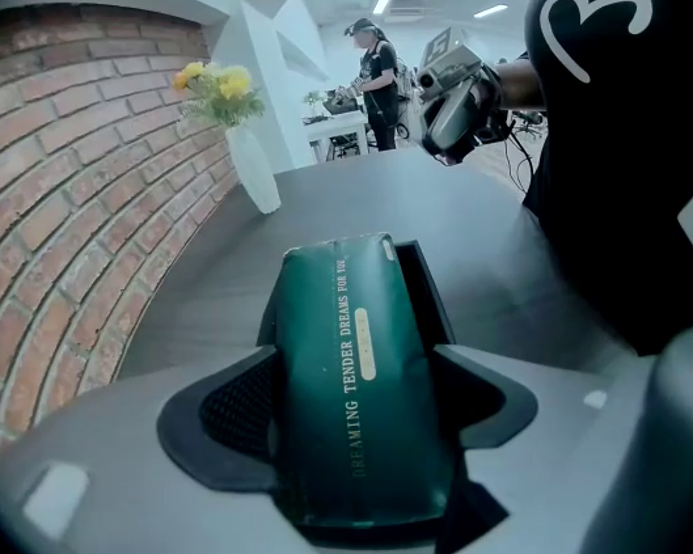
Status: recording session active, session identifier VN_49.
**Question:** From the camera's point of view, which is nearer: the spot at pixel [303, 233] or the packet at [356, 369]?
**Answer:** the packet at [356, 369]

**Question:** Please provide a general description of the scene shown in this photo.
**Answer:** A gripper holds a packaged item above a dark table in a bright indoor room. A vase of flowers stands near a wall on the left, and a person in dark clothing is close by on the right. Another person stands beside a white table in the background.

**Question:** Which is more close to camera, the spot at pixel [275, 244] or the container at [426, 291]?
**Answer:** the container at [426, 291]

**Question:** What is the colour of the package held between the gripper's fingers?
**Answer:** Dark green.

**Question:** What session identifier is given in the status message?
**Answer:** VN_49

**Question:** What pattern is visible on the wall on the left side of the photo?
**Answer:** A brick pattern with pale mortar lines.

